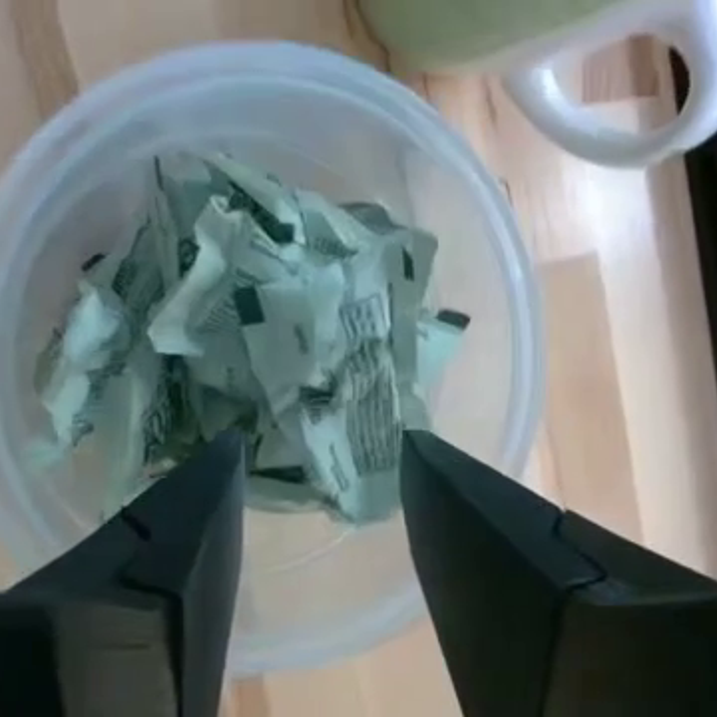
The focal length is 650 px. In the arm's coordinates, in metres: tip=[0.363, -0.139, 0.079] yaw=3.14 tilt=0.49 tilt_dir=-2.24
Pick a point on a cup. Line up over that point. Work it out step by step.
Cup: pixel (510, 38)
Where the gripper would land: (331, 463)
Gap right in the image ≈ 0.062 m
Gap up in the image ≈ 0.099 m
Image right, in the arm's axes = (cos(yaw), sin(yaw)) = (cos(3.14), sin(3.14)) = (-1.000, 0.002)
Image up, in the arm's axes = (-sin(yaw), cos(yaw)) = (-0.002, -1.000)
Move = gap right · image right + gap up · image up = 0.062 · (-1.000, 0.002) + 0.099 · (-0.002, -1.000) = (-0.062, -0.099) m
Target = tip + move = (0.363, -0.139) + (-0.062, -0.099) = (0.301, -0.238) m
Distance to move = √((-0.062)² + (-0.099)²) = 0.117 m
Already lined up (within 0.02 m)? 0.117 ≥ 0.02, so no
